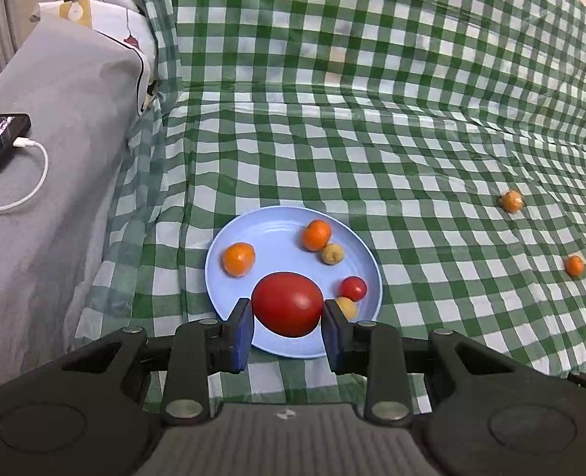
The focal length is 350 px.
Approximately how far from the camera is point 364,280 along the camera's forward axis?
1.318 ft

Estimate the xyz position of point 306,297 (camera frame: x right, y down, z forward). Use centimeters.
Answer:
(0.5, 2.4, 14.0)

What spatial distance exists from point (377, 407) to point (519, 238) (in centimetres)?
58.5

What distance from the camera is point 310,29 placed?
580 millimetres

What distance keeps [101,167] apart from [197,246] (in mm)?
156

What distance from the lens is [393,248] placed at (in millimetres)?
456

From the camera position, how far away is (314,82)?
2.168ft

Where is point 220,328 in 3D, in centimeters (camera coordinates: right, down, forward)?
(-2.3, 2.9, 10.7)

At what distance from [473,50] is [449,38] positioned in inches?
2.85

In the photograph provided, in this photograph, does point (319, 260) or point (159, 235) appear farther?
point (319, 260)

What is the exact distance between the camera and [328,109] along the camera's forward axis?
61.2cm

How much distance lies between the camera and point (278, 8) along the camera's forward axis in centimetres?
54.3

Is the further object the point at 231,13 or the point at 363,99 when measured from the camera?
the point at 363,99

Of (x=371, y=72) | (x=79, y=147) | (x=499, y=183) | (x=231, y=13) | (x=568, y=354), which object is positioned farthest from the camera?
(x=371, y=72)

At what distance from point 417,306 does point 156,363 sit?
0.363 meters

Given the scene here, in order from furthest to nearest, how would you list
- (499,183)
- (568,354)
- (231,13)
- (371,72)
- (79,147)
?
(371,72), (499,183), (231,13), (568,354), (79,147)

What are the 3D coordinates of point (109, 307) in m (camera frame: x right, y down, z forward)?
(-0.178, 0.069, 0.304)

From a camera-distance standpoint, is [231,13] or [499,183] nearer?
[231,13]

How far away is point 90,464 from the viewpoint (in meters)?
0.041

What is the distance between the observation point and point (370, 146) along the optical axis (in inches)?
22.87

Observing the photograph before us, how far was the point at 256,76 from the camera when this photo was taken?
24.84 inches

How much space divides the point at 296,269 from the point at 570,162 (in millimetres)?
857

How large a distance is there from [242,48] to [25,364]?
0.608 meters
